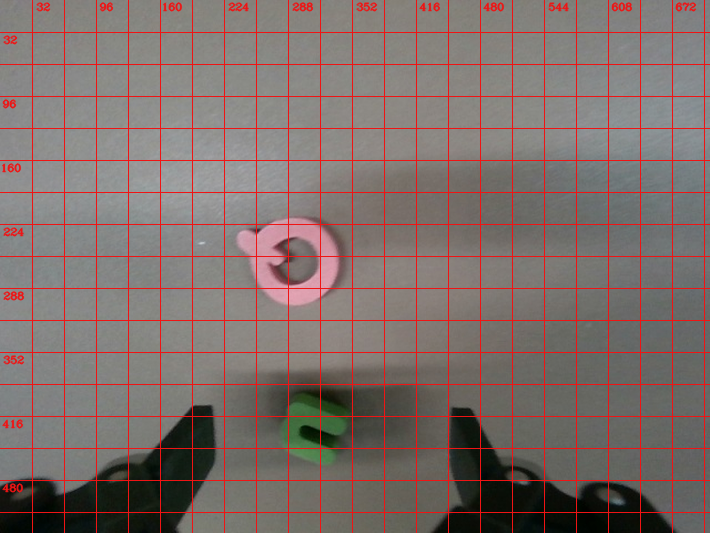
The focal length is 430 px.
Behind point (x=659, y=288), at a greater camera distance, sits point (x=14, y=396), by 1.1 inches.
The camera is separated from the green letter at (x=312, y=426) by 6.7 inches.
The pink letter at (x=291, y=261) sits 6.5 inches from the camera.
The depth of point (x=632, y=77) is 5.7 inches.
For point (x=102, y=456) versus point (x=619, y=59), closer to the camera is point (x=619, y=59).
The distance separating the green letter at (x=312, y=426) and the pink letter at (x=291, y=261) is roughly 2.6 inches.
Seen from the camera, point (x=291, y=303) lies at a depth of 6.4 inches.
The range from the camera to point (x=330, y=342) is 6.7 inches.
